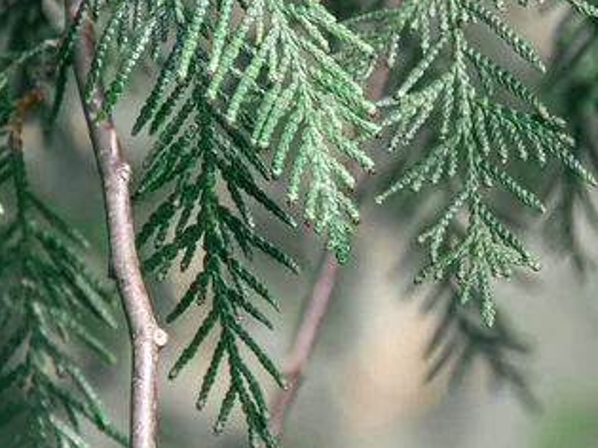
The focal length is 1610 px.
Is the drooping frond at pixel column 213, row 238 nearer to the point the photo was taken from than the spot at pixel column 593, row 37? Yes.
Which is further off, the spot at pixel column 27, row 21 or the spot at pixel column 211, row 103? The spot at pixel column 27, row 21.
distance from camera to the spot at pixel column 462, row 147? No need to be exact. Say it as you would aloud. Thirty-two centimetres.
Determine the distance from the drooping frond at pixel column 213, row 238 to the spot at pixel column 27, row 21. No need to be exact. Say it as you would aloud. Fifteen centimetres.
